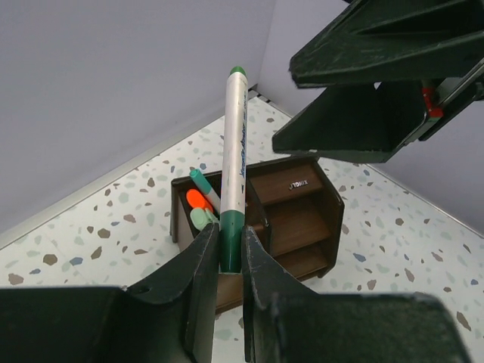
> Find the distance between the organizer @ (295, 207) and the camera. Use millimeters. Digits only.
396
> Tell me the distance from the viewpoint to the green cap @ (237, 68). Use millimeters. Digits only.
181
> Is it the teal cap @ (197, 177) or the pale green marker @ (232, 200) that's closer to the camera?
pale green marker
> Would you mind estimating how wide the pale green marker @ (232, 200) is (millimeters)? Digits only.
12
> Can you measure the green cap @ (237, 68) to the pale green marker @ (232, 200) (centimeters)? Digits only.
8.6
